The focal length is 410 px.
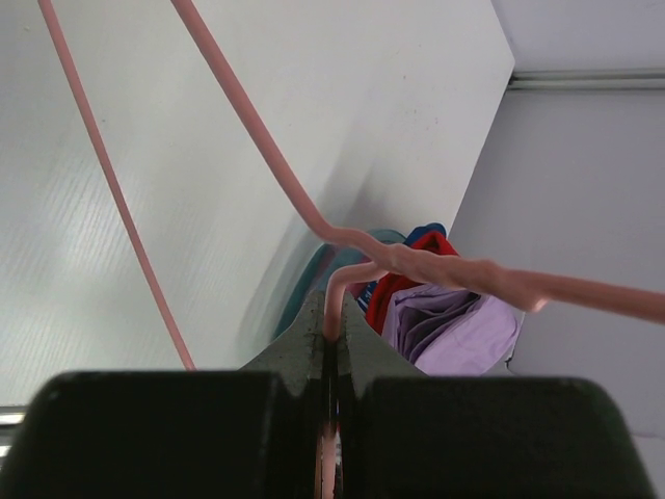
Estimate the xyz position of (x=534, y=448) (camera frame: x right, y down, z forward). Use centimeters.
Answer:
(1.5, 1.5, 3.1)

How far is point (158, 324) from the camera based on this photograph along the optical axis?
38.8cm

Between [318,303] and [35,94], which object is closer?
[318,303]

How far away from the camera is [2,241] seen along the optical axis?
0.933 feet

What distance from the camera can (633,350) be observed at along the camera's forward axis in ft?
2.026

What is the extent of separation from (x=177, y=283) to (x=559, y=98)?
79.1 centimetres

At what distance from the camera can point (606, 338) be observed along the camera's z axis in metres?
0.642

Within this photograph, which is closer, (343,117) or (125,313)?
(125,313)

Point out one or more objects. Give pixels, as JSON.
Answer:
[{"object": "hanger", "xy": [416, 263]}]

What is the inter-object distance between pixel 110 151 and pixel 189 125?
71 mm

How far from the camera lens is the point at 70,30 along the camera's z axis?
28.1 cm

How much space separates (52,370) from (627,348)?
2.449 ft

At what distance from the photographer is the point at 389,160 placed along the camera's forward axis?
580 millimetres

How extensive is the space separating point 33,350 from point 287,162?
288 millimetres

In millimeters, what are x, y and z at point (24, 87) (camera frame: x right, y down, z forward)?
(-210, -111, 271)

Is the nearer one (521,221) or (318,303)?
(318,303)

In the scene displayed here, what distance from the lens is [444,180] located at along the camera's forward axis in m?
0.707

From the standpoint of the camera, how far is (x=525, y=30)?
70.9 centimetres
